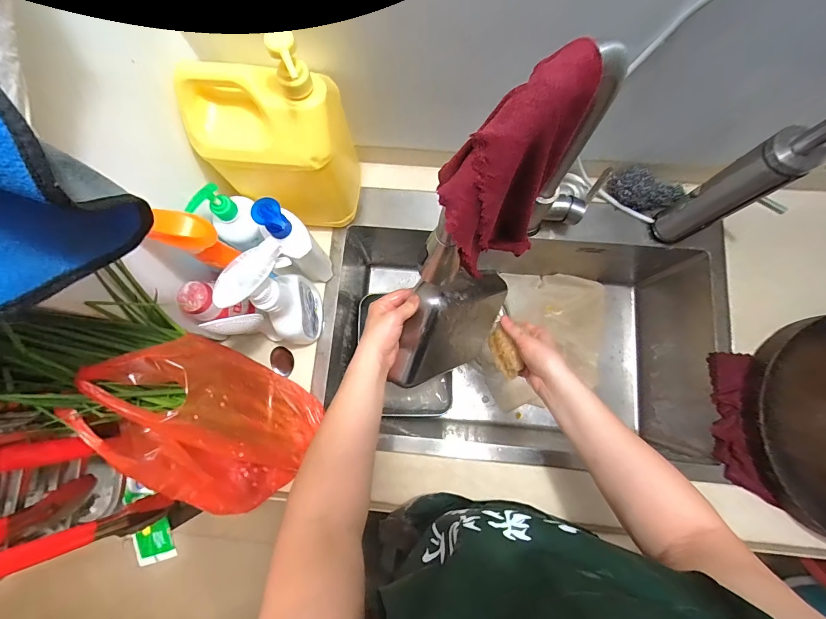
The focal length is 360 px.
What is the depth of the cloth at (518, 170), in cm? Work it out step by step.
Edge pixels: (570, 42), (471, 275)
Real span ≈ 23.6 cm
Span in pixels = sqrt((570 - 471)^2 + (275 - 42)^2) = 253 px
Distance = focal length * real span / span in pixels = 360 * 23.6 / 253 = 33.6 cm
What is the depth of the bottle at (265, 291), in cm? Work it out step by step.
Edge pixels: (221, 272), (321, 332)
Real span ≈ 16.0 cm
Span in pixels = sqrt((321 - 221)^2 + (332 - 272)^2) = 117 px
Distance = focal length * real span / span in pixels = 360 * 16.0 / 117 = 49.2 cm
